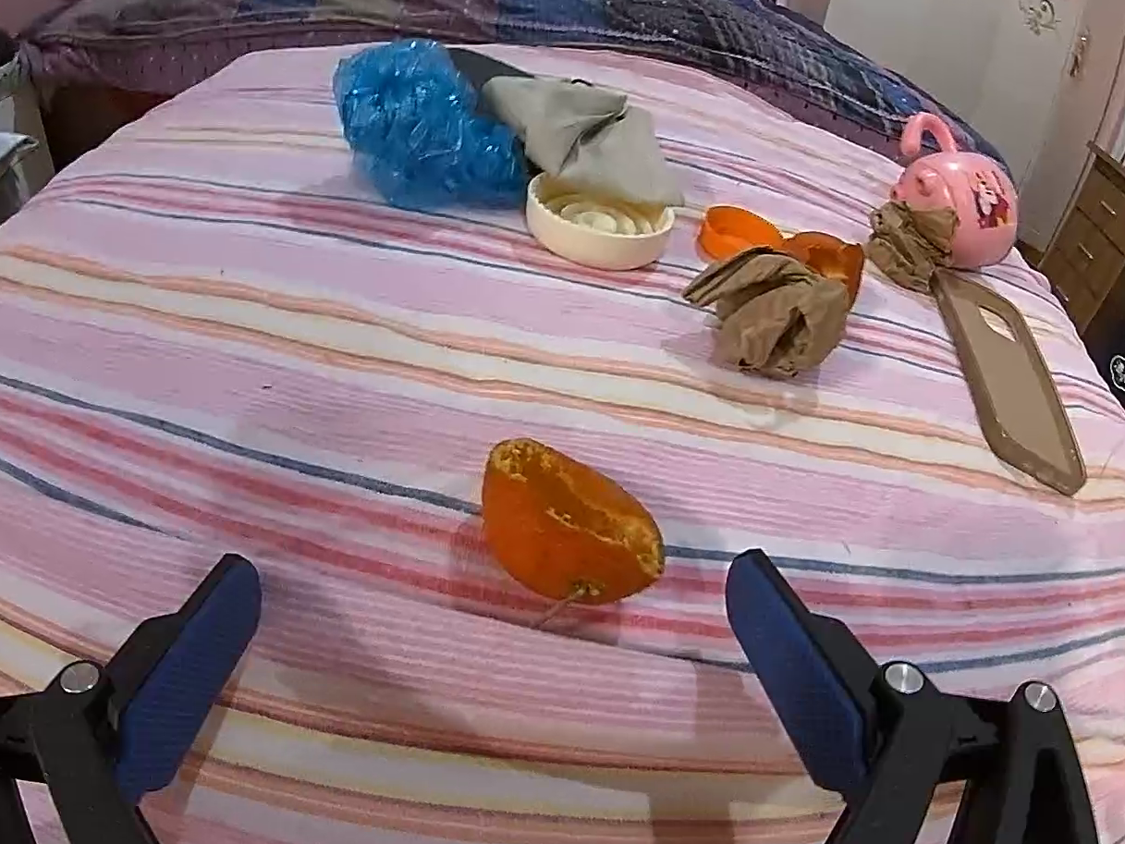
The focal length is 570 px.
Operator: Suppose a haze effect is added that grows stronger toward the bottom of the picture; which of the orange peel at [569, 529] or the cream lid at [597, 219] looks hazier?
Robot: The orange peel.
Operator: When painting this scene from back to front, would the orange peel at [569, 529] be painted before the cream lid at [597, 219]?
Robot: No.
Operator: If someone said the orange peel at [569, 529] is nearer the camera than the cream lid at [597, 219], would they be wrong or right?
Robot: Right.
